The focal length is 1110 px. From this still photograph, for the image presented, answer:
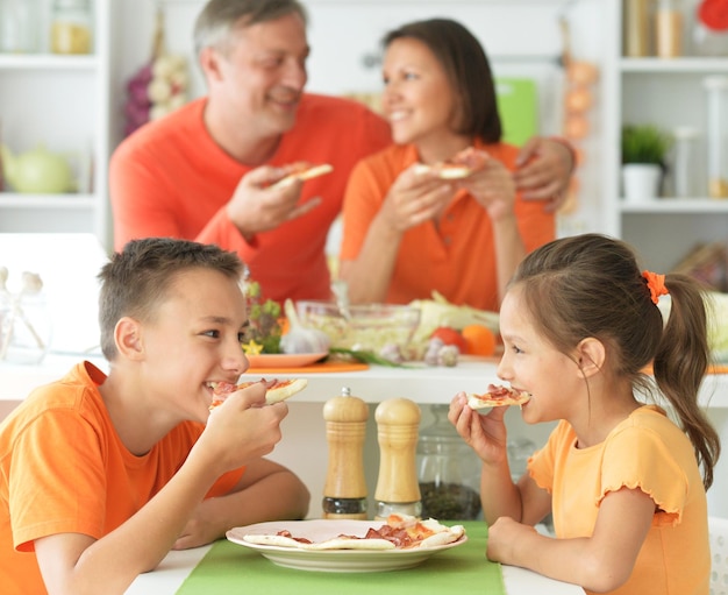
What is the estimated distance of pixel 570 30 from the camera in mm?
4449

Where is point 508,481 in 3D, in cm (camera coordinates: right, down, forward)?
(21, 26, 158)

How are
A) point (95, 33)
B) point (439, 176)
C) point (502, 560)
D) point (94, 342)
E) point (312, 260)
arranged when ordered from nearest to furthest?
point (502, 560)
point (94, 342)
point (439, 176)
point (312, 260)
point (95, 33)

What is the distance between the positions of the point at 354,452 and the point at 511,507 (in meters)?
0.29

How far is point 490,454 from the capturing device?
155cm

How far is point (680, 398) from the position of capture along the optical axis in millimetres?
1509

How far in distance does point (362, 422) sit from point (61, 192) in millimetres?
3171

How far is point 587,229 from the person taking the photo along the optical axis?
14.6 ft

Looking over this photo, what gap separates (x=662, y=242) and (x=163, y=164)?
2.27 metres

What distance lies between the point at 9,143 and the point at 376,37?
153cm

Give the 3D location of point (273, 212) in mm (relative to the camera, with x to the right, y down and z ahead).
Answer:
(-224, -211, 2762)

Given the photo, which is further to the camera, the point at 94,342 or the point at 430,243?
the point at 430,243

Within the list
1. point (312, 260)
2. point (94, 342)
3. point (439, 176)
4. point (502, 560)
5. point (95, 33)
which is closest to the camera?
point (502, 560)

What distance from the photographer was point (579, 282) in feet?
4.64

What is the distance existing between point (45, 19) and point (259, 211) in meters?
2.21

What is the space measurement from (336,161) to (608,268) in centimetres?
198

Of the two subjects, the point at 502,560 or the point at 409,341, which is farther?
the point at 409,341

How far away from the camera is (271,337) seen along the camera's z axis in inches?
78.0

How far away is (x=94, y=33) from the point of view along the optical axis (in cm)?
440

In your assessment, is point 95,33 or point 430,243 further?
point 95,33

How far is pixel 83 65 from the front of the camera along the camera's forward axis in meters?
4.32

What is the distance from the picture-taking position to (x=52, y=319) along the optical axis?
2.05 meters

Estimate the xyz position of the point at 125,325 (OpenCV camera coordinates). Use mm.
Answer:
(-323, 38, 1505)
